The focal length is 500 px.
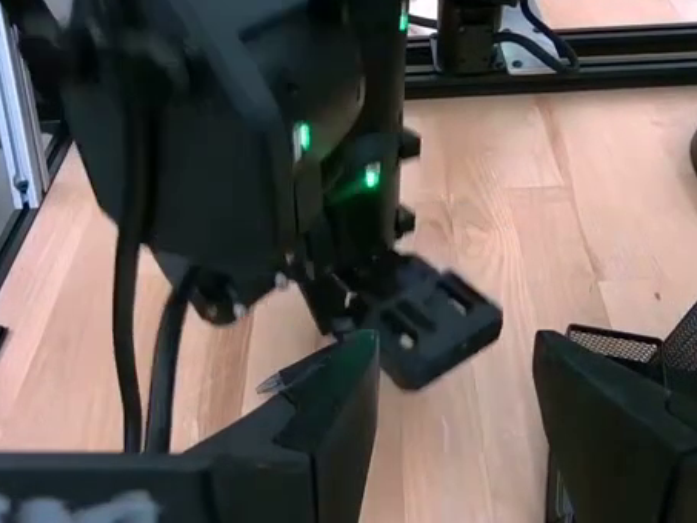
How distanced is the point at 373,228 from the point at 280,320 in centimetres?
13.8

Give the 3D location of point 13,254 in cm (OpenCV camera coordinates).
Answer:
(-24.5, -0.5, 39.6)

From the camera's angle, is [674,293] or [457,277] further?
[674,293]

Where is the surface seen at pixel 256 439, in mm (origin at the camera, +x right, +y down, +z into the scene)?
(-11, 22, 62)

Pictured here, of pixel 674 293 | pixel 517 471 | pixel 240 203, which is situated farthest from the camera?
pixel 674 293

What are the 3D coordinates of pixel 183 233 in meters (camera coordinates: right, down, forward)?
(-0.044, -0.008, 0.139)

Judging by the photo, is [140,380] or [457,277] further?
[140,380]

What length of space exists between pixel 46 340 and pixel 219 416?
13.4 centimetres

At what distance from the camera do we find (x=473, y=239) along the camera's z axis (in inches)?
14.02

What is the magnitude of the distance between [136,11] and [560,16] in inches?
20.47

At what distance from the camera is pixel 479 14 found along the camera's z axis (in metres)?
0.401

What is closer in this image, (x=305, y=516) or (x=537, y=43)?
(x=305, y=516)

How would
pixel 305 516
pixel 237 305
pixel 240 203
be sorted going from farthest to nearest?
pixel 237 305
pixel 240 203
pixel 305 516

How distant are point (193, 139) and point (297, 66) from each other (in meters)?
0.032

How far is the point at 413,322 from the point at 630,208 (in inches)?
9.98

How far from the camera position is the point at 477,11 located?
15.73 inches

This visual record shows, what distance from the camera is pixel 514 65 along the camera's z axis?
0.434 meters

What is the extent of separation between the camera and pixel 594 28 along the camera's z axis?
1.504ft

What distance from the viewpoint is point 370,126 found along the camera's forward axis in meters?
0.191

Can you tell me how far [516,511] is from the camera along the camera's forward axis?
0.251 meters

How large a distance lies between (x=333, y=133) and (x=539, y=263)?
237 millimetres

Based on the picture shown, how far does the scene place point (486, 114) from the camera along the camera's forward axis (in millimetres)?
434

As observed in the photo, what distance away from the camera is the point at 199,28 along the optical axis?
10.9cm
